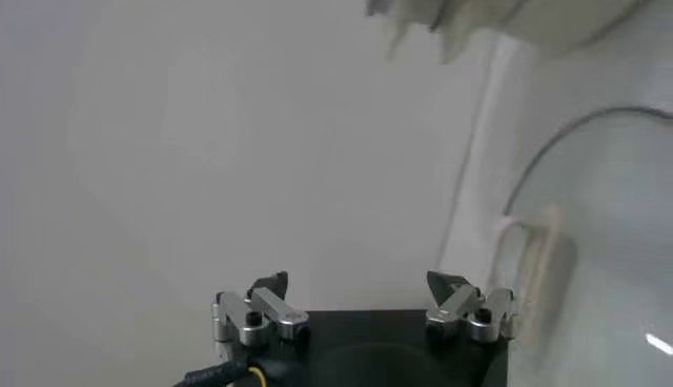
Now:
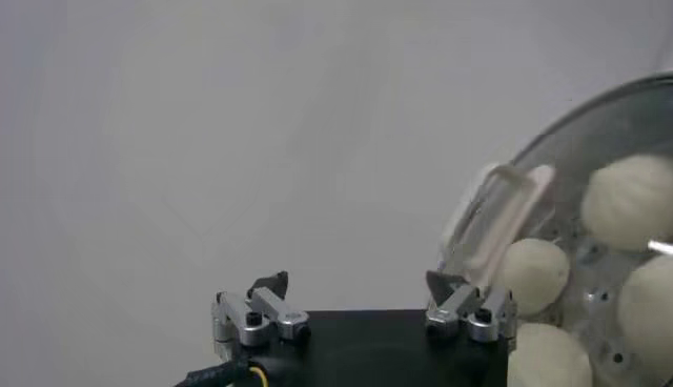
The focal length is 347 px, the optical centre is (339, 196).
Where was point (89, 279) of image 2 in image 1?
[134, 139]
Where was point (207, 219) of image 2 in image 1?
[202, 56]
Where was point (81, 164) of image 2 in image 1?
[89, 49]
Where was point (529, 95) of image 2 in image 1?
out of view
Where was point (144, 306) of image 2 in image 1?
[182, 146]
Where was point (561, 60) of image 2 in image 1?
out of view
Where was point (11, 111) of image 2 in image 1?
[18, 23]
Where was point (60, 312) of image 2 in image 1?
[124, 171]
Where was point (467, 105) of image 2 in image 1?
out of view
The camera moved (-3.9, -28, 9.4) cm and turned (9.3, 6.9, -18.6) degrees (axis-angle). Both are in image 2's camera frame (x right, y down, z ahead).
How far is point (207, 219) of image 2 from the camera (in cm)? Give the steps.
Same point in image 1: (202, 56)
Lens distortion: small
Corrected for the turn = (202, 56) rotated by (-9.3, -6.9, 18.6) degrees = (205, 71)
Parallax in y = 71 - 219 = -148 px
Pixels from centre = 71 - 196 = -125 px
Depth = (focal length · move down - pixels from centre · move ahead) / parallax = (347 · (-28) - (-125) · 9.4) / (-148) = (-9716 - (-1175)) / (-148) = -8541 / (-148) = 57.7 cm
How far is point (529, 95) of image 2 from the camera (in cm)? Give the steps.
Same point in image 1: out of view, so can't triangulate
Depth by eye ≈ 60.6 cm
